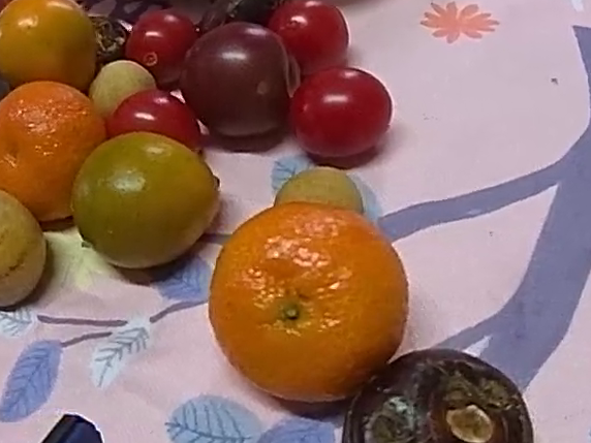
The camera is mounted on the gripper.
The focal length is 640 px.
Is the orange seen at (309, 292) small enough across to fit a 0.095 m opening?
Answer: Yes
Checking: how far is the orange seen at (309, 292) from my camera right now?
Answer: 0.132 m
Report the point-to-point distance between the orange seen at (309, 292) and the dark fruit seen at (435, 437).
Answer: 0.040 m
